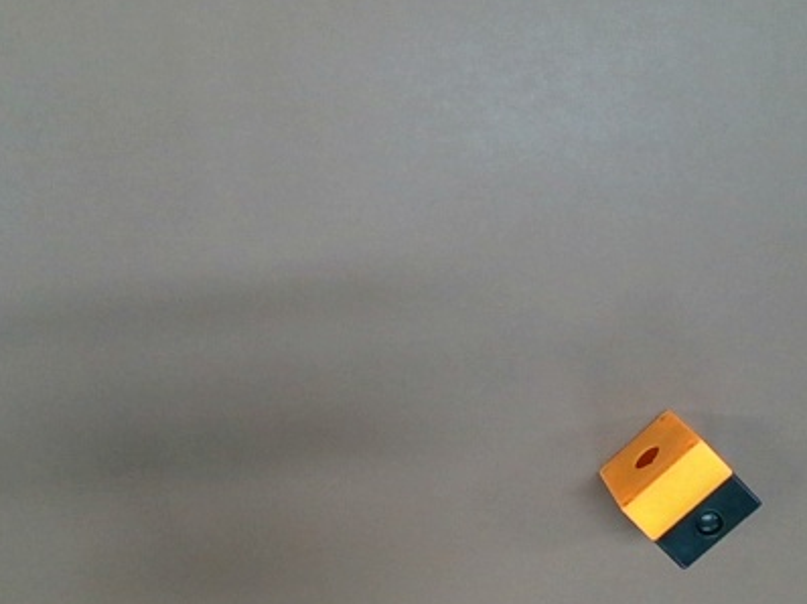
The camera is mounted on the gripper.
The orange-yellow button: how wide, in cm?
Answer:
7.0
